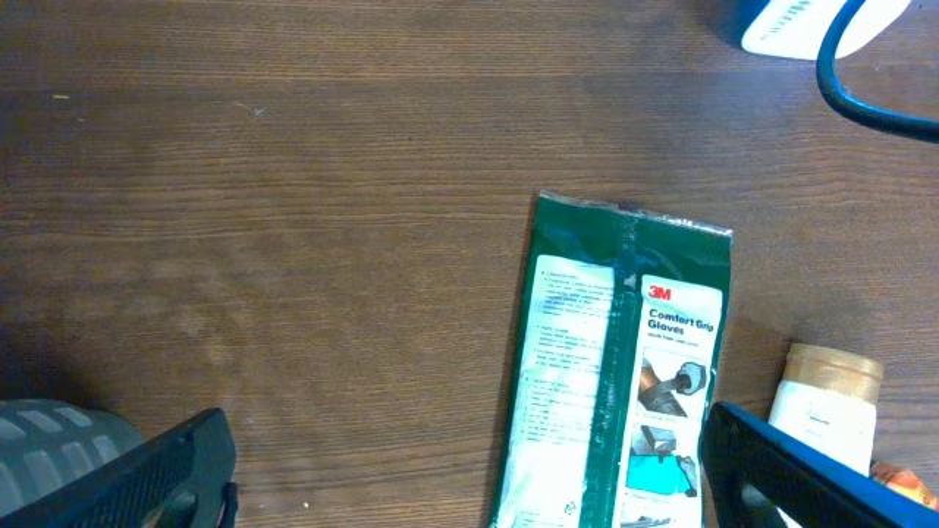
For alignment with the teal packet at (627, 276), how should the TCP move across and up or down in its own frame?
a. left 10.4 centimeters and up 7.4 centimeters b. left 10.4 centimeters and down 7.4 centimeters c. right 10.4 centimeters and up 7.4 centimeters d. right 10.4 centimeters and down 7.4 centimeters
d
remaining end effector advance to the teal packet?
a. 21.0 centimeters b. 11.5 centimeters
a
